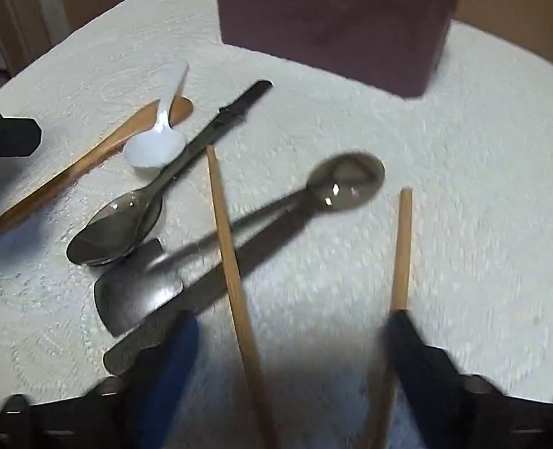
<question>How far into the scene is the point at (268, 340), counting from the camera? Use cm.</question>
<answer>13.2 centimetres.</answer>
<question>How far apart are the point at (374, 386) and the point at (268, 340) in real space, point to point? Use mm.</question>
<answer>45 millimetres.</answer>
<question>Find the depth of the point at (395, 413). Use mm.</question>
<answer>113 millimetres.</answer>
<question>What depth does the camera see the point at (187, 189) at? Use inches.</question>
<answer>7.0 inches.</answer>
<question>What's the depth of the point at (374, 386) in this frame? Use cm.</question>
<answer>12.0 centimetres.</answer>
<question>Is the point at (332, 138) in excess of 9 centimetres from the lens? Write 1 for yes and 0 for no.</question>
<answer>1</answer>
